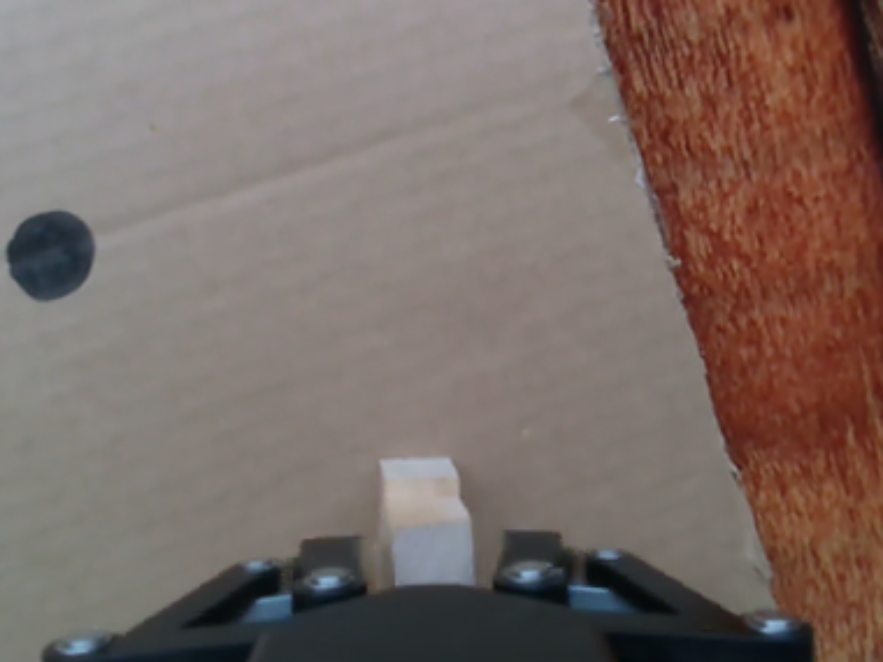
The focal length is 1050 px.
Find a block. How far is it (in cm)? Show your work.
Location: (424, 521)
Endpoints: (379, 522), (470, 522)
Size in the image = 470 - 379 = 91 px
Real size ≈ 2.3 cm
Distance from the camera = focal length × real size / size in the image = 1050 × 2.3 / 91 = 26.5 cm
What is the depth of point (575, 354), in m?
0.294
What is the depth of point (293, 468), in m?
0.283
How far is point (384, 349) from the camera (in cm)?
28.5
